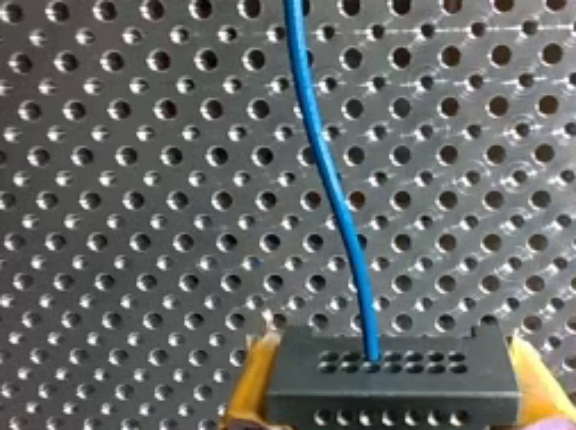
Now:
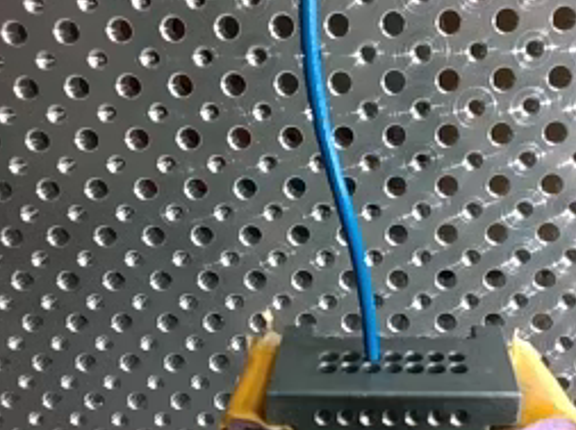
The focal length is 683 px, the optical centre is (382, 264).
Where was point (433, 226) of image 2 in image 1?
[434, 235]
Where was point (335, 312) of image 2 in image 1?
[346, 313]
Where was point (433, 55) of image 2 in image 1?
[436, 85]
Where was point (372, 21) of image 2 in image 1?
[382, 55]
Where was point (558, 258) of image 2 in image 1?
[547, 265]
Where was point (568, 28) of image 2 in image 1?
[555, 62]
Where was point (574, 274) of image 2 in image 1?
[561, 280]
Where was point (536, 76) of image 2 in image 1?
[527, 104]
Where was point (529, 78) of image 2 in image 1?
[521, 106]
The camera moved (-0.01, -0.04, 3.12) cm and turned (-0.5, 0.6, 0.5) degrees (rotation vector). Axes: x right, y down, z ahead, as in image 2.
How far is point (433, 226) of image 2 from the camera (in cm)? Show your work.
Same point in image 1: (434, 235)
Lens distortion: small
Without the rotation = (434, 235) rotated by (0.5, -0.6, -0.5) degrees = (427, 229)
Shift in x = 427 - 433 = -6 px, too small to triangulate
Depth ≈ 27.4 cm
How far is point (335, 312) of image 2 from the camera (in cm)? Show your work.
Same point in image 1: (346, 313)
Lens distortion: small
Without the rotation = (346, 313) rotated by (0.5, -0.6, -0.5) degrees = (339, 307)
Shift in y = 307 - 312 = -5 px, too small to triangulate
Depth ≈ 29.2 cm
